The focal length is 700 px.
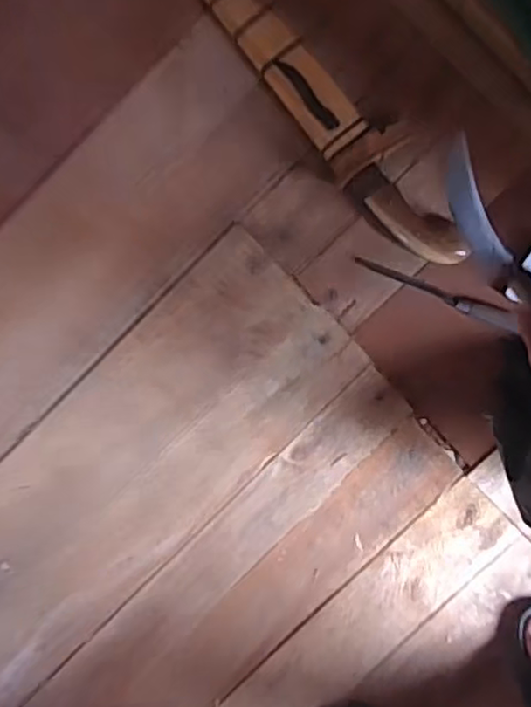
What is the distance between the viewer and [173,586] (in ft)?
2.585

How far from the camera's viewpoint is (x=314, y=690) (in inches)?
31.36

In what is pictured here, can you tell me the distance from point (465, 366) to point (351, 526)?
0.721ft

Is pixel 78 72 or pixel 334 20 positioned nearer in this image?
pixel 334 20

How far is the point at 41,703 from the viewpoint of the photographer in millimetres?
821

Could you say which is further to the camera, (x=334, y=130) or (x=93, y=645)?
(x=93, y=645)

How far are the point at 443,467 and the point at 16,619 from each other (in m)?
0.523

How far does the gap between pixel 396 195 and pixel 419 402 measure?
0.748 feet

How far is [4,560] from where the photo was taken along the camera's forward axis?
812 mm

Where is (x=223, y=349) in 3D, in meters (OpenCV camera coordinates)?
(-0.046, -0.004, 0.771)

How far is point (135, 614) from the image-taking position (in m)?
0.786

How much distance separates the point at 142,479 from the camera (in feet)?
2.557

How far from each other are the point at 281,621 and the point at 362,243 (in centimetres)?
43.3

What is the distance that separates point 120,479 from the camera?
0.778 metres

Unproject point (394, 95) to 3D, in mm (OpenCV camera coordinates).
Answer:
(137, -272, 742)

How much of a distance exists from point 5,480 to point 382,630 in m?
0.460

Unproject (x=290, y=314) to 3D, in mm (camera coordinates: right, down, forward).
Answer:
(28, -42, 762)

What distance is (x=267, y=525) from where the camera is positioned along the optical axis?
2.581 feet

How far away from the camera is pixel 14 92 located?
80.4cm

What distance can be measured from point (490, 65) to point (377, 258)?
226 mm
